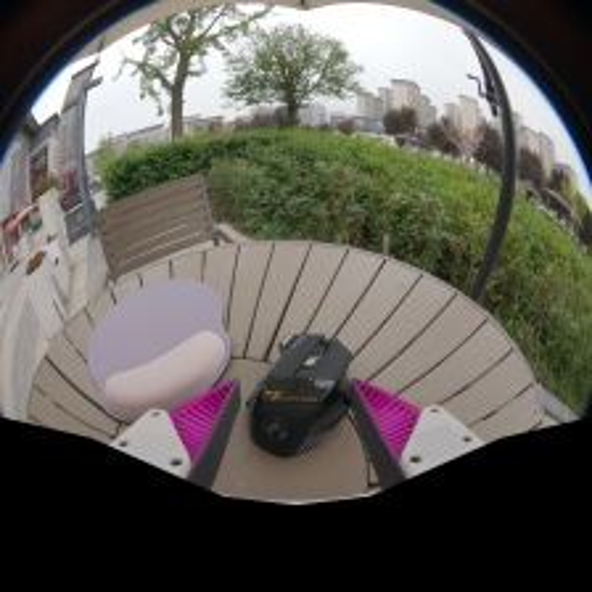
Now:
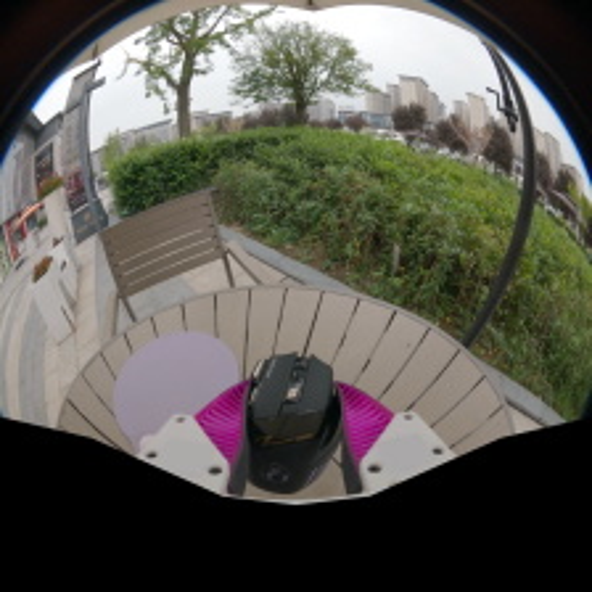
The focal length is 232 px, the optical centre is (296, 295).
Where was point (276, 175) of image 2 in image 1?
[267, 172]
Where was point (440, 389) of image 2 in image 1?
[441, 328]
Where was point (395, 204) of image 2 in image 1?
[384, 196]
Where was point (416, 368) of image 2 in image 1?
[412, 307]
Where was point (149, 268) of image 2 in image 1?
[140, 248]
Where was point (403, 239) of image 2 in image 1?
[392, 228]
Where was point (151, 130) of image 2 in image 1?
[144, 135]
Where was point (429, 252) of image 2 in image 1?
[419, 239]
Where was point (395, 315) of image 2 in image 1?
[384, 265]
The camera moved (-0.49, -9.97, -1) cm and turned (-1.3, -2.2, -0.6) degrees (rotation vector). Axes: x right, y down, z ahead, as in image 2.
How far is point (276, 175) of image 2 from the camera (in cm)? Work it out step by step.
Same point in image 1: (267, 172)
Lens distortion: too large to triangulate
Depth by eye: about 223.6 cm
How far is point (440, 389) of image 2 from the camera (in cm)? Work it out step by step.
Same point in image 1: (441, 328)
Lens distortion: too large to triangulate
Depth by eye: about 27.3 cm
